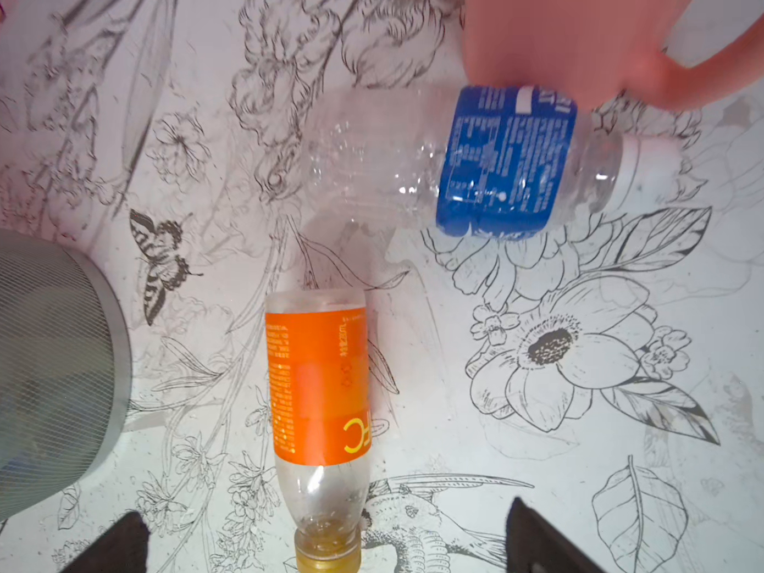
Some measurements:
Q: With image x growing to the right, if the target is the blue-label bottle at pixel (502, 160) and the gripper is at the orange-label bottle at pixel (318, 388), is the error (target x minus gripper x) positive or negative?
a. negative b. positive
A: b.
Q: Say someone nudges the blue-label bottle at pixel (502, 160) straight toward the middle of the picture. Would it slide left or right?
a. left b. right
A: a.
